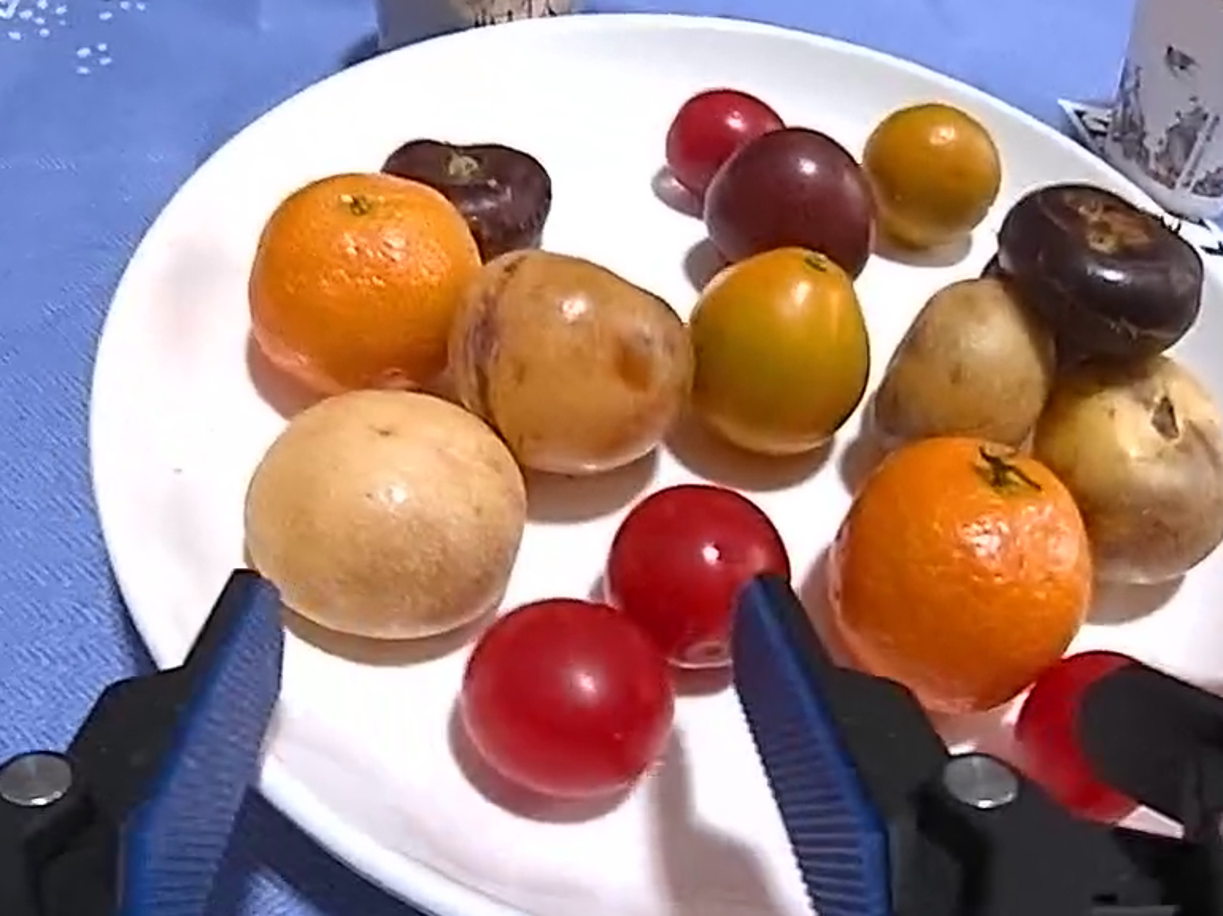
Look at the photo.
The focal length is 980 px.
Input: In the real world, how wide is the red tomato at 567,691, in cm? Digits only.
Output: 3.0
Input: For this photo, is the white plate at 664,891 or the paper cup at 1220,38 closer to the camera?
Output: white plate
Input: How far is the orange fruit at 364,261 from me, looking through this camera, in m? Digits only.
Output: 0.180
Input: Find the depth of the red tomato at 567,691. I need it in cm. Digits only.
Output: 12.7
